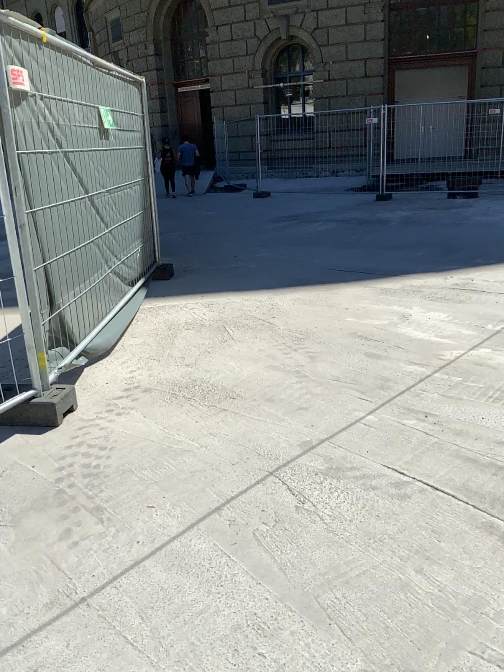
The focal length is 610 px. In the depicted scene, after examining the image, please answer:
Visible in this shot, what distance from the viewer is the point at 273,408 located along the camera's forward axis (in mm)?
3282

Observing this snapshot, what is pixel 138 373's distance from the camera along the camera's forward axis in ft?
12.5

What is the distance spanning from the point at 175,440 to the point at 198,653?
1.30 meters

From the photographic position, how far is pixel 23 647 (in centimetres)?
180

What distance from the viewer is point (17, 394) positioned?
348cm

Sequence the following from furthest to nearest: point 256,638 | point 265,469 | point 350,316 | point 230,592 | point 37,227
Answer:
point 350,316 > point 37,227 > point 265,469 > point 230,592 > point 256,638

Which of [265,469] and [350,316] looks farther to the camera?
[350,316]

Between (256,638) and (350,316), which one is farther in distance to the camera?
(350,316)

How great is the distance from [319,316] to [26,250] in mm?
2400

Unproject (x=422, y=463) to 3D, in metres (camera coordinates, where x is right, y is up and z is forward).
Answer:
(0.75, -0.56, 2.67)

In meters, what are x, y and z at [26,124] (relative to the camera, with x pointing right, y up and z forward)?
(-1.16, 1.09, 3.17)

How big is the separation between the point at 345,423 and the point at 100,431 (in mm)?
1231

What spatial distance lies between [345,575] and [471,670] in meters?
0.48

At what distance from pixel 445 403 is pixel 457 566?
4.48 feet

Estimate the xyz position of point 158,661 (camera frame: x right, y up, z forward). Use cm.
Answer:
(-26, -92, 172)

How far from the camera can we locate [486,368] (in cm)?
374

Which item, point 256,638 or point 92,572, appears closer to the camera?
point 256,638

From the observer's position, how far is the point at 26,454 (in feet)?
9.46

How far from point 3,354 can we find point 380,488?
2756 millimetres

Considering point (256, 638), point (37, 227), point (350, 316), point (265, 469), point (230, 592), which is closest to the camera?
point (256, 638)

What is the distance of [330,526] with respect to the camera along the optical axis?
227 centimetres

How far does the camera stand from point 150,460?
2.78m

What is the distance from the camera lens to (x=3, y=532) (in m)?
2.32
